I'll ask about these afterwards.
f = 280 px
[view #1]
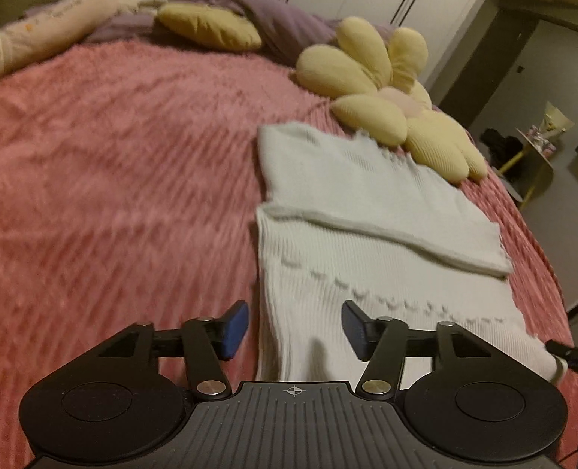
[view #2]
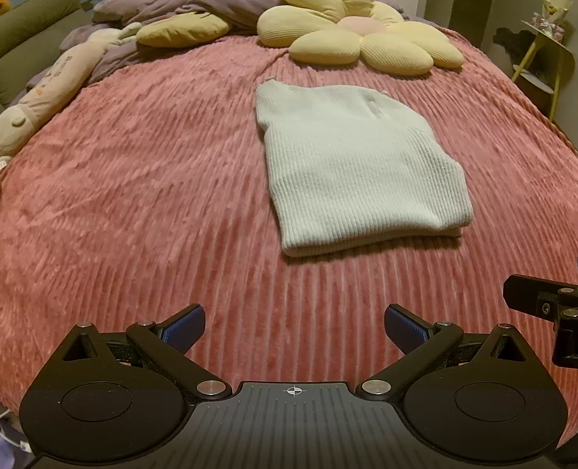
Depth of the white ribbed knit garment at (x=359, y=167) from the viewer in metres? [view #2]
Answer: It's 0.273 m away.
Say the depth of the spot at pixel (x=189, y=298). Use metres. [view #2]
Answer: It's roughly 0.243 m from the lens.
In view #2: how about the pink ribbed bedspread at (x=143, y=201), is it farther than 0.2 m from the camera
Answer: yes
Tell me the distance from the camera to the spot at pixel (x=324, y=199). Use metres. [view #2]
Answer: The depth is 0.263 m.
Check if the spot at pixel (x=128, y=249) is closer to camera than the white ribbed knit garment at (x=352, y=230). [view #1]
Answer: yes
